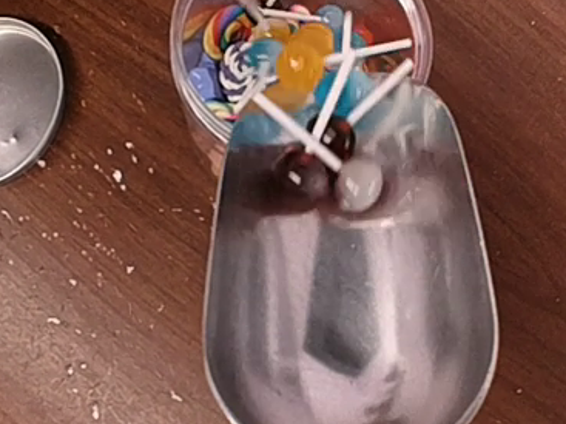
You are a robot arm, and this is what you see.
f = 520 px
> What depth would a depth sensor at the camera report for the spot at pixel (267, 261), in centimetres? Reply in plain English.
It's 11.4 cm away.
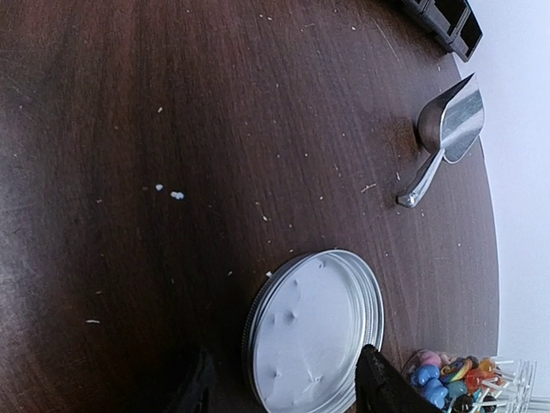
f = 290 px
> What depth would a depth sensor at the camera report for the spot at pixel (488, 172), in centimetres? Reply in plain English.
It's 47.8 cm away.
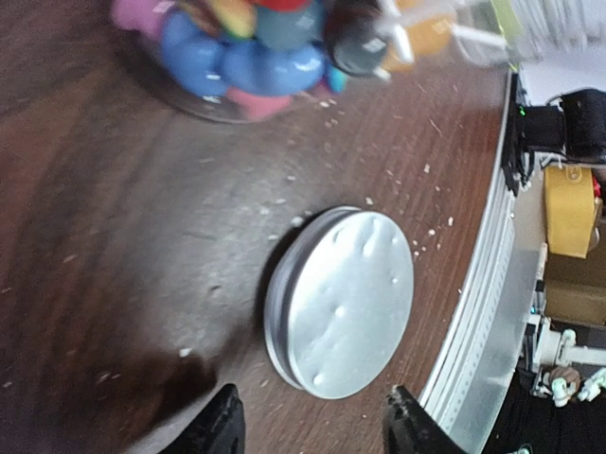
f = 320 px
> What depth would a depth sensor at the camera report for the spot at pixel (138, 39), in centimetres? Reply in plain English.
It's 7.1 cm away.
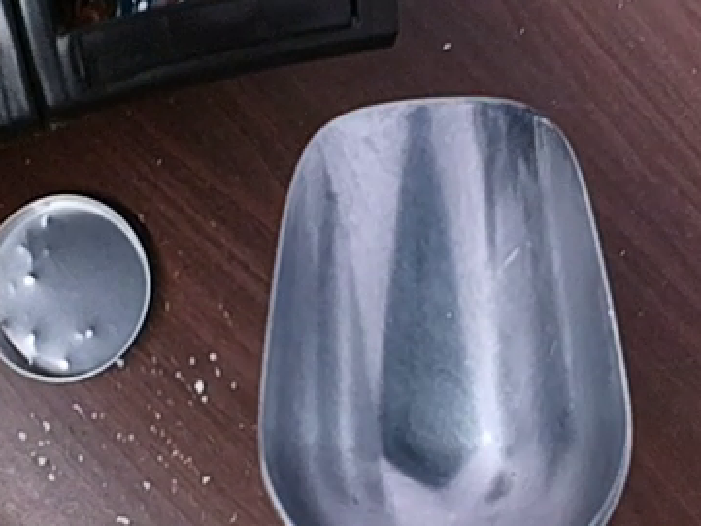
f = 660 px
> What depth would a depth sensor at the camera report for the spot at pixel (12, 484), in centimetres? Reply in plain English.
It's 27.8 cm away.
